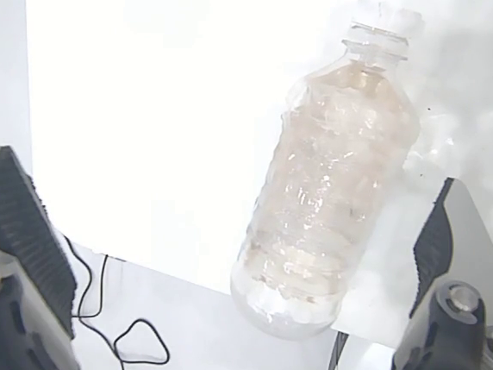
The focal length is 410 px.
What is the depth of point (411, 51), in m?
0.220
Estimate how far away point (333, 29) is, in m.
0.228
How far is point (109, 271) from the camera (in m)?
1.159
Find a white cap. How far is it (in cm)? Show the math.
Pixel: (375, 15)
Edge pixels: (354, 8), (422, 28)
Apparent span = sqrt((422 - 354)**2 + (28 - 8)**2) = 71 px
Physical span ~ 3.7 cm
Distance from the camera = focal length * physical span / apparent span = 410 * 3.7 / 71 = 21.4 cm
